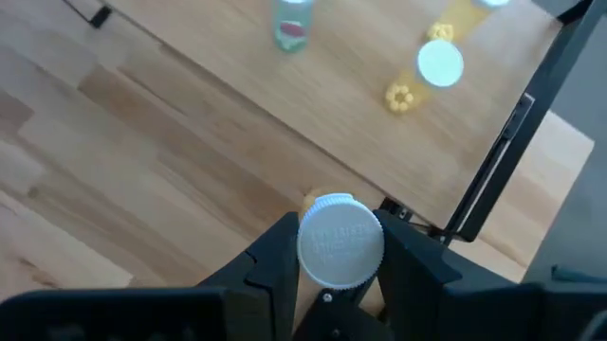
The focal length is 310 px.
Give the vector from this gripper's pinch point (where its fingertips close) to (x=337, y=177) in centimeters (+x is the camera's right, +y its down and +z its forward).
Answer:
(2.2, -1.1, 25.8)

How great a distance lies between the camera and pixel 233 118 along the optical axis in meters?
0.360

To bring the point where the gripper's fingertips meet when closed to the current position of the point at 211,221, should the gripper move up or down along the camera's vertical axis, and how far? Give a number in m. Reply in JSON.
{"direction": "down", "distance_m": 0.038}

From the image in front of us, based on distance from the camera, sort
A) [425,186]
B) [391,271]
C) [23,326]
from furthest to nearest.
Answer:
[425,186] > [391,271] > [23,326]

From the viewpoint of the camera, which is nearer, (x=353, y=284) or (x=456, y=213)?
(x=353, y=284)

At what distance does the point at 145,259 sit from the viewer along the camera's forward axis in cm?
33.6

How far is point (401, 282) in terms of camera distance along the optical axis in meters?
0.077

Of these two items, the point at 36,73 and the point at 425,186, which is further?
the point at 36,73

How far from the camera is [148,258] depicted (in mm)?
336

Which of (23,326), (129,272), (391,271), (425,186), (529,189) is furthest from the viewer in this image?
(529,189)

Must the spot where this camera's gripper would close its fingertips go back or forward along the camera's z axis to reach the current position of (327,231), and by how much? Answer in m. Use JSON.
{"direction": "back", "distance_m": 0.020}

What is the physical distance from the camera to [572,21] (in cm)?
23.7

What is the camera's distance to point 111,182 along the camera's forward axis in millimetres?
339

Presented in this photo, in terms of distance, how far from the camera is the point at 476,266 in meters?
0.066

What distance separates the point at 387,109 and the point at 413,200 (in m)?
0.069

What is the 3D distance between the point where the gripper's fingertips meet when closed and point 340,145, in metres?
0.117

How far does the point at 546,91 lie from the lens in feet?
0.673

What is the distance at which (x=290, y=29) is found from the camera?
0.674 feet

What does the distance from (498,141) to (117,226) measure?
384 mm

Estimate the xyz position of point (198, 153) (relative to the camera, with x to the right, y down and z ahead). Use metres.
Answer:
(-0.127, -0.020, 0.352)

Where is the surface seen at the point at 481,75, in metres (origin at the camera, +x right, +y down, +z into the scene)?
(0.132, -0.074, 0.235)

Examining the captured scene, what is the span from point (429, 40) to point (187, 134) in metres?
0.268

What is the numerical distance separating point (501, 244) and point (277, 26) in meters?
0.367

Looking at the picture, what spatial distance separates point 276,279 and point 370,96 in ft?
0.610

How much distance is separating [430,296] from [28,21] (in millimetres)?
484

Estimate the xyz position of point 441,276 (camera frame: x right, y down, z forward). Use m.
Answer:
(0.027, 0.021, 0.062)
